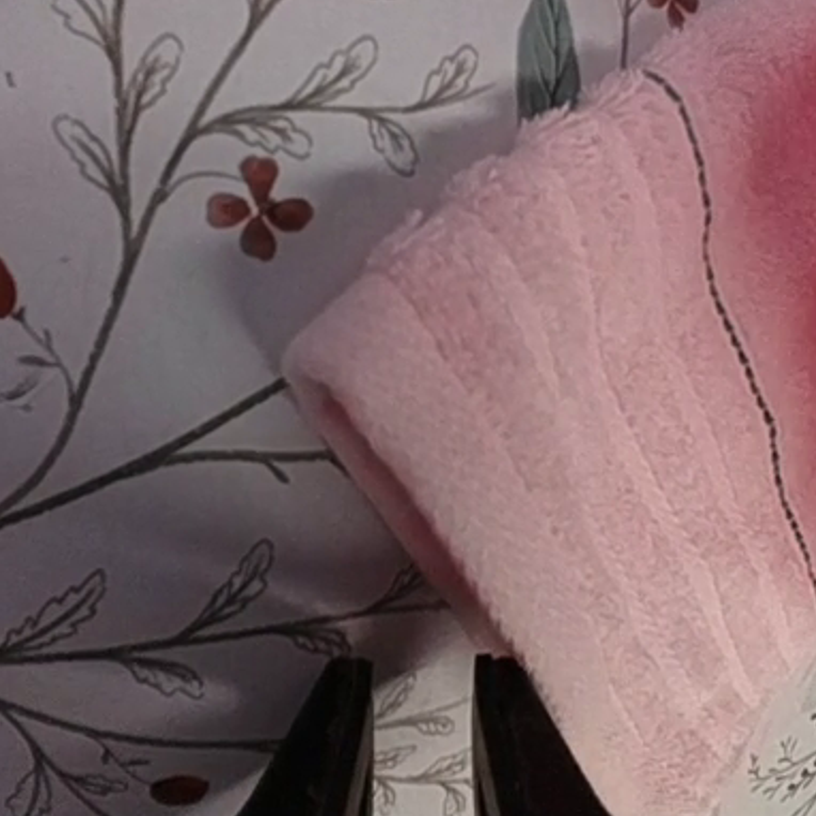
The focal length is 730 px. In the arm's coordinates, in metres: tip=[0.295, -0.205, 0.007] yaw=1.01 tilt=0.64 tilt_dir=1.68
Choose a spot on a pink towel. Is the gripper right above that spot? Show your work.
Pink towel: at (776, 297)
Where the gripper would land: (400, 667)
Offset right in the picture ~ 0.069 m
Offset up in the picture ~ 0.054 m
Picture right, in the arm's axes = (cos(yaw), sin(yaw)) = (cos(1.01), sin(1.01)) = (0.532, 0.847)
Picture up, in the arm's axes = (-sin(yaw), cos(yaw)) = (-0.847, 0.532)
Move = offset right * picture right + offset up * picture up = 0.069 * (0.532, 0.847) + 0.054 * (-0.847, 0.532) = (-0.009, 0.087) m
Goal = tip + move = (0.295, -0.205) + (-0.009, 0.087) = (0.286, -0.118) m
Length of the move = sqrt((-0.009)**2 + 0.087**2) = 0.087 m
Lined up (within 0.02 m)? 0.087 >= 0.02, so no
